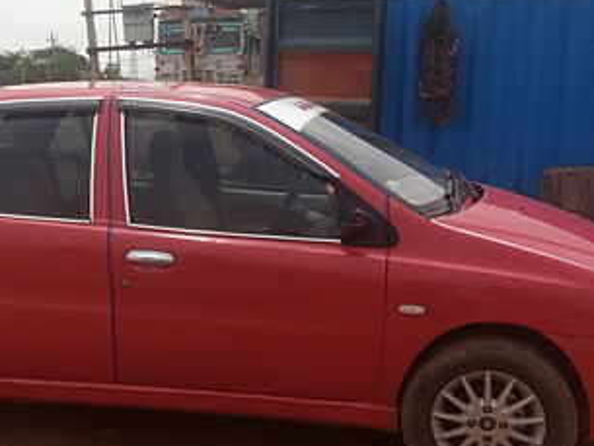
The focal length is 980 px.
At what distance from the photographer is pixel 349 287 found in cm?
381

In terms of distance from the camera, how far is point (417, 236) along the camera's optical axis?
151 inches

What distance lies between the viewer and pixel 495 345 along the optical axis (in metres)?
3.81

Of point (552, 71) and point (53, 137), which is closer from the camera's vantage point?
point (53, 137)

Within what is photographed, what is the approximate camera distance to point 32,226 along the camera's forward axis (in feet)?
13.3

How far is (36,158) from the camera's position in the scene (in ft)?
13.6

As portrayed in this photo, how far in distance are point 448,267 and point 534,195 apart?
4862mm

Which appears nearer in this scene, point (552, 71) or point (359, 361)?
point (359, 361)

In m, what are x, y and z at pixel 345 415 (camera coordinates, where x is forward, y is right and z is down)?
(3.94, 0.19, 0.77)

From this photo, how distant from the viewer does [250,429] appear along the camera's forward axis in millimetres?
4631

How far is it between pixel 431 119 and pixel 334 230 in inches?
189

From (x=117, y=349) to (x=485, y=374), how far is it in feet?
4.81

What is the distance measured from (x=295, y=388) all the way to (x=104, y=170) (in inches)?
47.2

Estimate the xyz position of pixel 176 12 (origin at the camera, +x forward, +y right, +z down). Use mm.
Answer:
(23247, -2879, -5008)

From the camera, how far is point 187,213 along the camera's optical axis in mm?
4016

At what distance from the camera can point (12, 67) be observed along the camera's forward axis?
68781mm

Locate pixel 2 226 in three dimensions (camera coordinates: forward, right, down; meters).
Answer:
(4.05, -1.24, 0.02)

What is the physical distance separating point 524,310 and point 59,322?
185cm

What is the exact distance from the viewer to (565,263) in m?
3.82

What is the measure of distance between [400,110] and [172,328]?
5022mm
